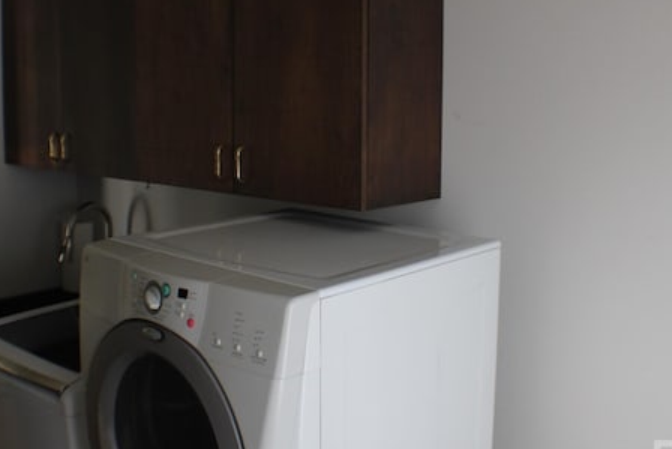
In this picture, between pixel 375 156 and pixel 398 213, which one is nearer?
pixel 375 156

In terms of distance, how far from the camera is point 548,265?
1.87m

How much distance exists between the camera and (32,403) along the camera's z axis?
2.00m

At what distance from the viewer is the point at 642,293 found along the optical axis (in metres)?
1.73

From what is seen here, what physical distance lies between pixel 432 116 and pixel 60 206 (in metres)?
1.82

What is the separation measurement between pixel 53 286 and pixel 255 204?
46.1 inches

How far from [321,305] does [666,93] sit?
2.70 feet

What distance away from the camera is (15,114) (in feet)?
9.68

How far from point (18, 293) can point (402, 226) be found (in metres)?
1.77

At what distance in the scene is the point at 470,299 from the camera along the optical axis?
1781 millimetres

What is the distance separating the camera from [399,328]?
1.61 m

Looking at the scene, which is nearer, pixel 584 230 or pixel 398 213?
pixel 584 230

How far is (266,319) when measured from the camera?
1419mm

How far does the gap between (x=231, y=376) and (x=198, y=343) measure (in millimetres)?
101

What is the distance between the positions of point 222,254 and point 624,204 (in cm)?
84

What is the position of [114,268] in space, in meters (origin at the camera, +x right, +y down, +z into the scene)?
(-0.46, 0.09, 1.71)

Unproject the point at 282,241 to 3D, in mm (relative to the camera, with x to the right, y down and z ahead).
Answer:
(-122, 38, 1889)

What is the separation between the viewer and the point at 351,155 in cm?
180

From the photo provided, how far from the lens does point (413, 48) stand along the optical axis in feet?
6.18

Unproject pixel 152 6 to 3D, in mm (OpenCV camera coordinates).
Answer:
(-503, -595, 2250)
